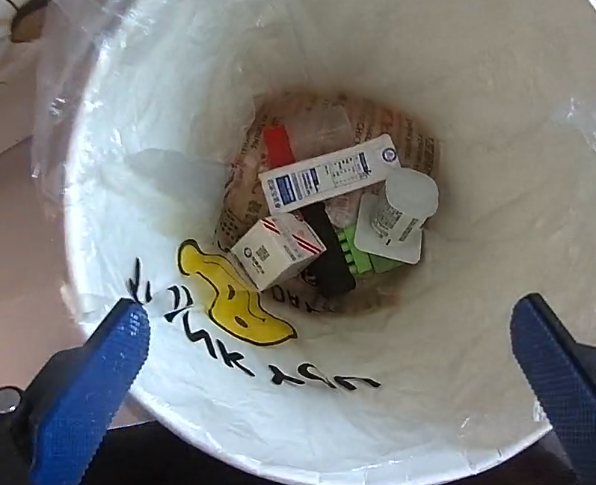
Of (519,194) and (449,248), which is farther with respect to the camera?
(449,248)

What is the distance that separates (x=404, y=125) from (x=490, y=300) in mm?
202

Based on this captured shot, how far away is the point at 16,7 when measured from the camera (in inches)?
4.79

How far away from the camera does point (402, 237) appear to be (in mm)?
394

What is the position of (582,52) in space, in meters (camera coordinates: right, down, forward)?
(0.132, -0.085, 0.168)

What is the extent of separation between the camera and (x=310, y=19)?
252 millimetres

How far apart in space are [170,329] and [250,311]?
0.370 feet

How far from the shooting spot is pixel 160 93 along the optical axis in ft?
0.63

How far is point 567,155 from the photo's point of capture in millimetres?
189

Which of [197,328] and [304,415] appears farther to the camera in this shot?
[197,328]

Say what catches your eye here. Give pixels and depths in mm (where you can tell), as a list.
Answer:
- clear plastic cup [396,210]
- small white box [275,251]: 364 mm

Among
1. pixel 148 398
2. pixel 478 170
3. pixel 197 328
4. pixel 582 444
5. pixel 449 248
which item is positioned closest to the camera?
pixel 582 444

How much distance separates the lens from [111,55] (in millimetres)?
142

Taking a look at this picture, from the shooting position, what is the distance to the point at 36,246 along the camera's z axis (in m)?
0.48

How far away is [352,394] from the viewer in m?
0.24

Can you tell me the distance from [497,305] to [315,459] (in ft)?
0.47

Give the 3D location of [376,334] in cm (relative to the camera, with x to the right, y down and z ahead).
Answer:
(5.6, 6.8, 32.8)

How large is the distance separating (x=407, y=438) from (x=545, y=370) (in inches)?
4.71
